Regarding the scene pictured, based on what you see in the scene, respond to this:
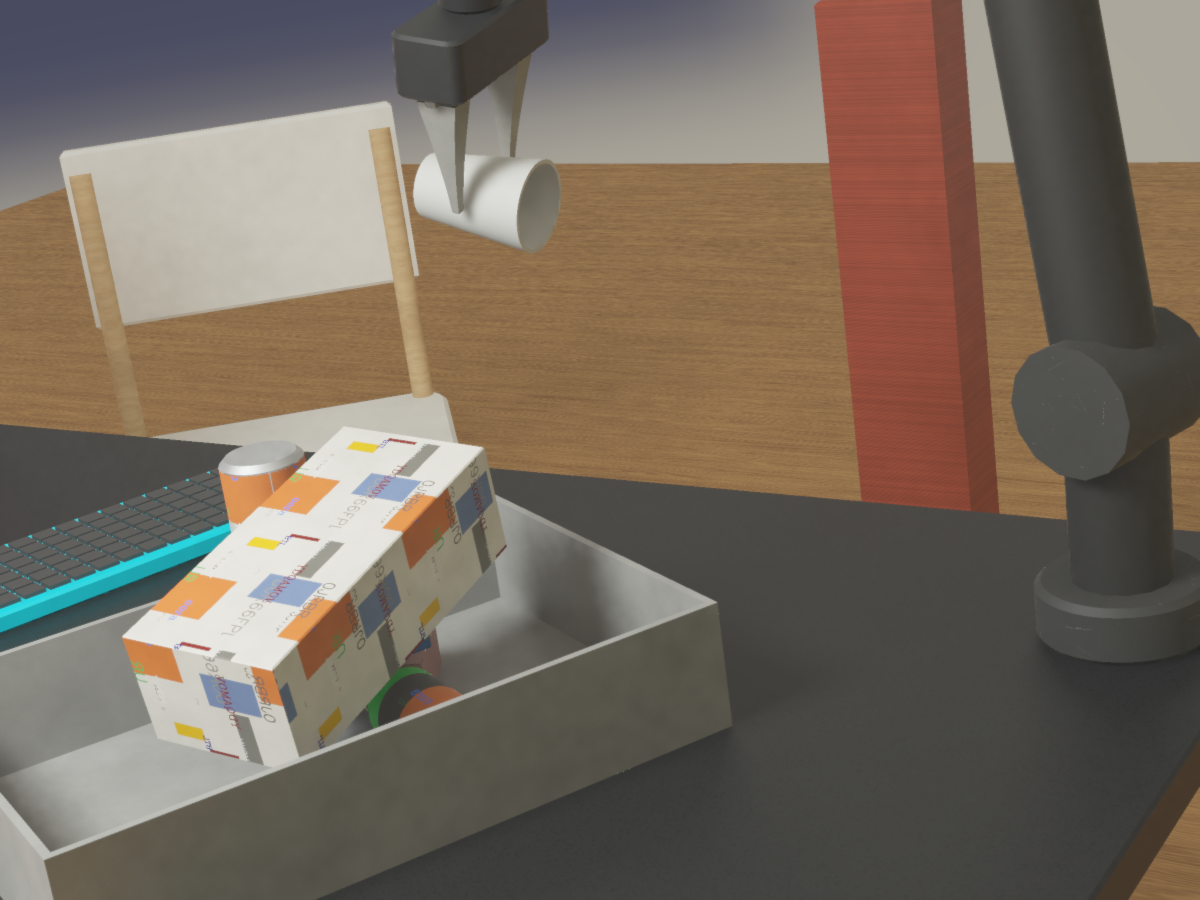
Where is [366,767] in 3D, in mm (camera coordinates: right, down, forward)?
(-116, 158, 1063)

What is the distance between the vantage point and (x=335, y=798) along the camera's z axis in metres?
1.058

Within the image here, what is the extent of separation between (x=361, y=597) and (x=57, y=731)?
0.843 ft

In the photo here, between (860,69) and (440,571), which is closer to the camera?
(440,571)

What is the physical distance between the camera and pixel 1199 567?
1215mm

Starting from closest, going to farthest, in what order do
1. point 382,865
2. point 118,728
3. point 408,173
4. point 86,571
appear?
point 382,865, point 118,728, point 86,571, point 408,173

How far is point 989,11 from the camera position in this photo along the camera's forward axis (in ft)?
3.708

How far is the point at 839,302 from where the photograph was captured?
464.0 centimetres

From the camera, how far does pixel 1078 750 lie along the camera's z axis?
3.628ft

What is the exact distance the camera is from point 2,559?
5.050 feet

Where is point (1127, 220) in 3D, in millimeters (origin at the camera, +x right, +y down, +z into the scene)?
(282, -123, 1140)

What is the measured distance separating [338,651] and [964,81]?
137.8cm

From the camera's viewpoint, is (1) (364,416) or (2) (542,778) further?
(1) (364,416)

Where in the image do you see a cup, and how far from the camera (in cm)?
[496, 199], 149.7 cm

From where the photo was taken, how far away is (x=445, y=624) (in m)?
1.360

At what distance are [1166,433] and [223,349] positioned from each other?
12.973ft

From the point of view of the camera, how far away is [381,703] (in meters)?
1.181

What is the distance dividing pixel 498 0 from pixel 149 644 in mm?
567
